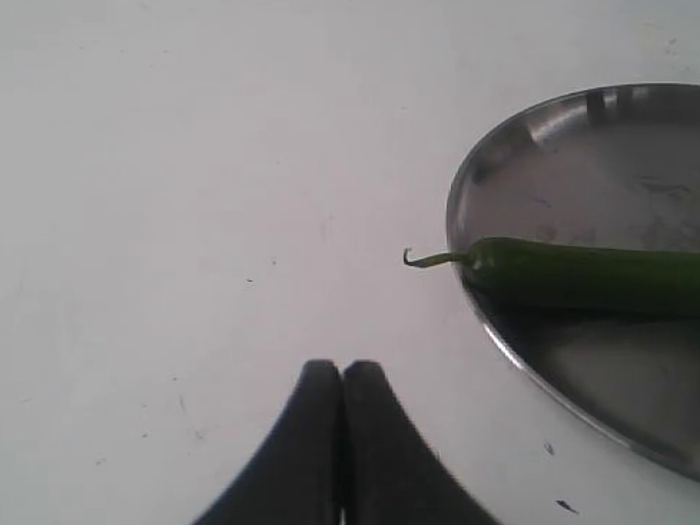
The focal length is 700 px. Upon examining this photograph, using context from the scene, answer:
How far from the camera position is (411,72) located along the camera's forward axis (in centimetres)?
45.9

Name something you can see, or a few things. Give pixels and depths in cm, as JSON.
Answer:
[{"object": "plate", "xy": [508, 341], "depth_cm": 28.2}]

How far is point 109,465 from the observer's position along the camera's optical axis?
245 mm

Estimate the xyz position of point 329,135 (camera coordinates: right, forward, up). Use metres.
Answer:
(-0.012, 0.403, 0.074)

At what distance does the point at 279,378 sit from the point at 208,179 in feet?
0.46

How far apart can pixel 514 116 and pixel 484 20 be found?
16.1 centimetres

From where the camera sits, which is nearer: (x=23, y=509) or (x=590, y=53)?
(x=23, y=509)

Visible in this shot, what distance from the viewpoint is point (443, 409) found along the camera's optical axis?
0.866 ft

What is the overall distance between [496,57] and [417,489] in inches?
17.21

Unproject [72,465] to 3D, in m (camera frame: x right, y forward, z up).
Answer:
(-0.095, 0.245, -0.069)

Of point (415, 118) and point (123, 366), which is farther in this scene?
point (415, 118)

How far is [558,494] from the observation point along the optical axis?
24.0 cm

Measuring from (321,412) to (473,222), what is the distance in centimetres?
25.1

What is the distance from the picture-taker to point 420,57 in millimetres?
475

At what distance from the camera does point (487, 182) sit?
0.36 m

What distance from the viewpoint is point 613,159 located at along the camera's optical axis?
37.9cm

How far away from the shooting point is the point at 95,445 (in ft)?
0.82

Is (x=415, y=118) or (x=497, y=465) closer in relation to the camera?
(x=497, y=465)
